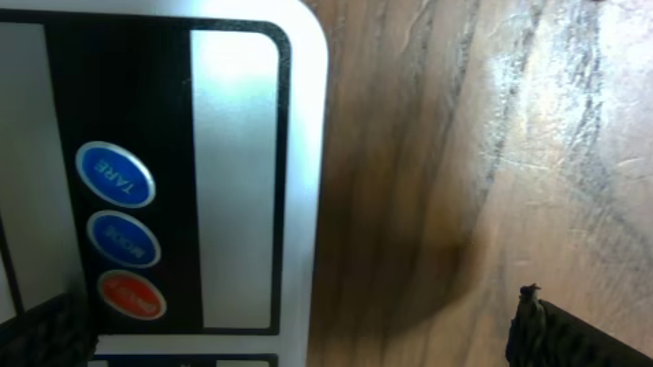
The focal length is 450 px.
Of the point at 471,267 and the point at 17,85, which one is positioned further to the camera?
the point at 471,267

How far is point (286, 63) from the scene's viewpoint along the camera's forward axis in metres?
0.078

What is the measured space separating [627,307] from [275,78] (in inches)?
4.26

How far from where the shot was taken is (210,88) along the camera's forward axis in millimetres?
77

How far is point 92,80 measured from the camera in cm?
7.4

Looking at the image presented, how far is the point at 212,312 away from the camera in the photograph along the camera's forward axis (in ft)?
0.323

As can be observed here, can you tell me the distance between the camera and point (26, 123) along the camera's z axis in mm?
75

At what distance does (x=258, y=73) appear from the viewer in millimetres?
77

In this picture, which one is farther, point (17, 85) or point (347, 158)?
point (347, 158)

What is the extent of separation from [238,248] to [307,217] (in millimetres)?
16

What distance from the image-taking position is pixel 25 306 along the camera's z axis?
92 millimetres

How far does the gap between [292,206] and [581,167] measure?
66 mm

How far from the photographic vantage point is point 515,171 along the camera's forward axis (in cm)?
10.3

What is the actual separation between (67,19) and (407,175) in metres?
0.074

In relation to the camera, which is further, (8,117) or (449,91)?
(449,91)

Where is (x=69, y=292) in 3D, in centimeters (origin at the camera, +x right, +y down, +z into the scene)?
(-5.4, 2.3, 9.1)

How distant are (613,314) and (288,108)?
0.102 meters

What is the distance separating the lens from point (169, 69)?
2.94 inches

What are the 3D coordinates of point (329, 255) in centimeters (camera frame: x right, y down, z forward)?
(0.1, 1.8, 11.2)

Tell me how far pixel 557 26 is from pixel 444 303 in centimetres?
7.1

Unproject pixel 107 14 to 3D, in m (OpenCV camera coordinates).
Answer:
(-0.036, -0.028, 0.070)
